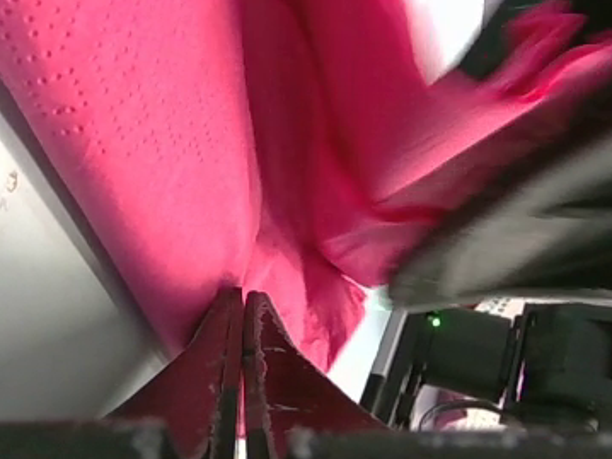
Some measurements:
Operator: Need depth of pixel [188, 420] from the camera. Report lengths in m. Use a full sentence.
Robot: The distance from the camera to pixel [188, 420] is 0.078 m.
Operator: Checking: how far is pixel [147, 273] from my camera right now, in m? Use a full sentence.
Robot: The z-distance from the camera to pixel [147, 273] is 0.118 m.
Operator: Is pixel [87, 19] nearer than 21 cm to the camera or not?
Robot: Yes
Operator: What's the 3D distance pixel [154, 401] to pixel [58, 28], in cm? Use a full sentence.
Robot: A straight line from pixel [154, 401] to pixel [58, 28] would be 4.9 cm long.
